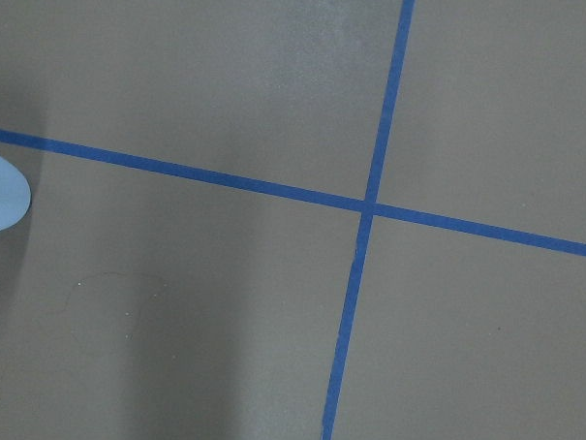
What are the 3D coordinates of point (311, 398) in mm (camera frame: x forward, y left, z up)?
(372, -15, -149)

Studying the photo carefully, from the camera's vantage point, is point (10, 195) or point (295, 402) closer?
point (10, 195)

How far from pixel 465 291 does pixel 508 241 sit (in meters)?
0.056

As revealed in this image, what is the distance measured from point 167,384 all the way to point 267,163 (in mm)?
202

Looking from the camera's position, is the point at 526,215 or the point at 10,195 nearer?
the point at 10,195

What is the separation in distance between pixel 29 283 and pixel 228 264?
0.165 metres

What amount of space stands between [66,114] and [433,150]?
1.021 feet

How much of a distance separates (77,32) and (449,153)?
33.2cm

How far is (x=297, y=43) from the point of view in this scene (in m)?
0.382

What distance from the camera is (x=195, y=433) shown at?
1.206 ft

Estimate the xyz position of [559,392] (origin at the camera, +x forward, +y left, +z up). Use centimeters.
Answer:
(38.0, -22.7, -14.7)

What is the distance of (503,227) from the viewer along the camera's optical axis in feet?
1.258

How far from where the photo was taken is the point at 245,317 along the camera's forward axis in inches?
14.66

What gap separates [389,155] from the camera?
0.382m

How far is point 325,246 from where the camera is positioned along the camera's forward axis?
37.7 centimetres

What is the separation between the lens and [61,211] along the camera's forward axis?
14.55 inches

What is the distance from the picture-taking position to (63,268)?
36.8 centimetres

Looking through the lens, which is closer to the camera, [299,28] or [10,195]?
[10,195]

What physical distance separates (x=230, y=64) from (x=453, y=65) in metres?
0.192

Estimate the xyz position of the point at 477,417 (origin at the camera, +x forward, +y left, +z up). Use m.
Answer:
(0.377, -0.155, -0.167)

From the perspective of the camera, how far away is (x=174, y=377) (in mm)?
369
